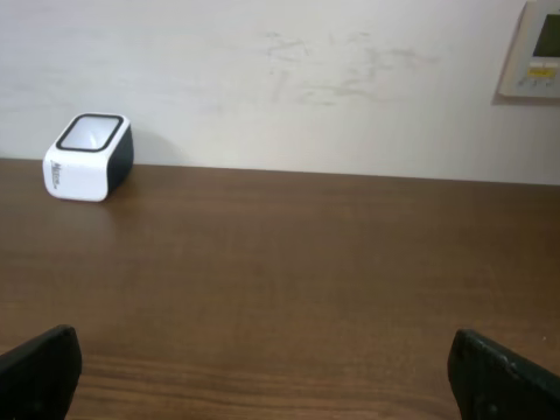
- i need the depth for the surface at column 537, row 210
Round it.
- 56 centimeters
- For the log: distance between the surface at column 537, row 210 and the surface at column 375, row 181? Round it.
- 23 centimeters
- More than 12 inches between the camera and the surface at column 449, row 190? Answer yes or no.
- yes
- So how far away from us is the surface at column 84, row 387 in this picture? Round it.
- 27 centimeters
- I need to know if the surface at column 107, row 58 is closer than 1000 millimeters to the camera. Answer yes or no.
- yes
